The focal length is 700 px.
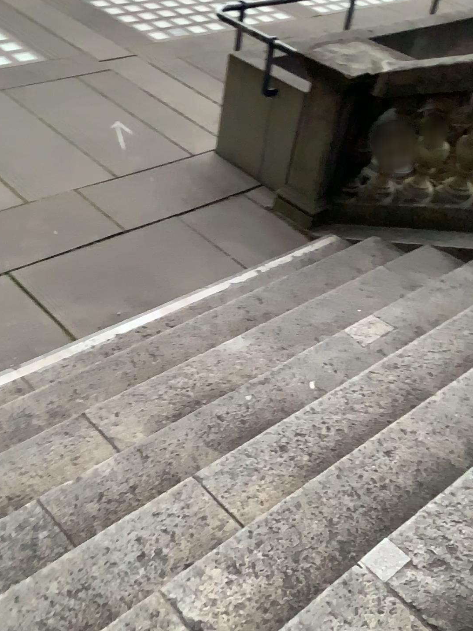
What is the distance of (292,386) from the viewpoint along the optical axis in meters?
2.96

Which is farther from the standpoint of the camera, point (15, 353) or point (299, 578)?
point (15, 353)

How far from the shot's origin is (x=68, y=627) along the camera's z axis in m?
1.81

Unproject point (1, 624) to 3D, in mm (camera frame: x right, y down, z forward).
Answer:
(-619, 814, 1797)

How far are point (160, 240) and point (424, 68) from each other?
192cm

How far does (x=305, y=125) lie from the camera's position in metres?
4.75

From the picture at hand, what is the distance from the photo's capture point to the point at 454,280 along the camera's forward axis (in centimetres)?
381

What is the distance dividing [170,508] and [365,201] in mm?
3203

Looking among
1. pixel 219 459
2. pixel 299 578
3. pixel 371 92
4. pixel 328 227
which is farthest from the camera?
pixel 328 227

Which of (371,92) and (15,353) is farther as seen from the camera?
(371,92)

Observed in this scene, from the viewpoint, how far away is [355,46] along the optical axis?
4.64 m

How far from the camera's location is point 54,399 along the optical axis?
3.05m

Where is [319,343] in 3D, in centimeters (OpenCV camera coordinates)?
(39, 13, 333)

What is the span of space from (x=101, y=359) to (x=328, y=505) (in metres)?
1.64

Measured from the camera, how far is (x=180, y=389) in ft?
9.89

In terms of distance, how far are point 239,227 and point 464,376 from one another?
2585 mm

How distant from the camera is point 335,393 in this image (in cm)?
275

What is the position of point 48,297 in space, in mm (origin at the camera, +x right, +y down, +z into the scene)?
(-1090, -106, 4018)

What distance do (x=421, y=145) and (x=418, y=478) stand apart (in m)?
2.75

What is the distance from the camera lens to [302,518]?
2.06 metres

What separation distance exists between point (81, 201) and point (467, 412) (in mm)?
3231

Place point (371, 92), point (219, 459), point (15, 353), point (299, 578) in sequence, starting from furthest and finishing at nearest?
point (371, 92), point (15, 353), point (219, 459), point (299, 578)

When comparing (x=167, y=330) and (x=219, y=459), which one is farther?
(x=167, y=330)
